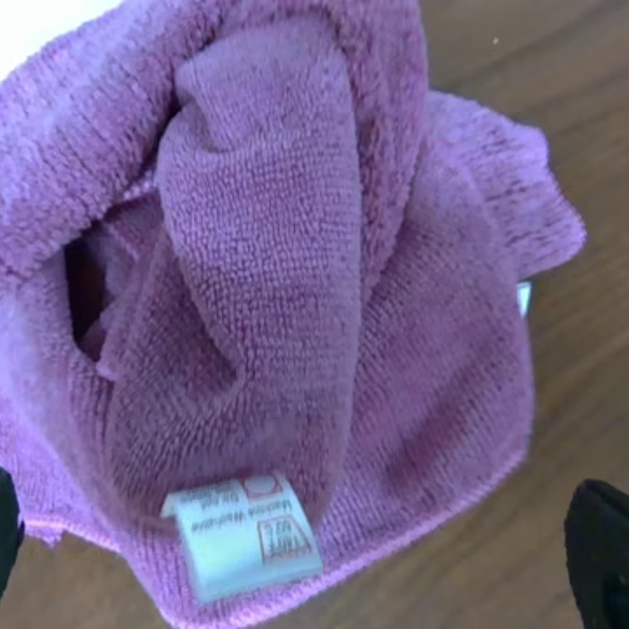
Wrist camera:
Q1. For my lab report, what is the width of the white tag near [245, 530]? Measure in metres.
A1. 0.020 meters

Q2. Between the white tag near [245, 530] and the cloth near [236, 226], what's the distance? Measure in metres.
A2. 0.058 meters

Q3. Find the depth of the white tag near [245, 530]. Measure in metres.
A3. 0.093 meters

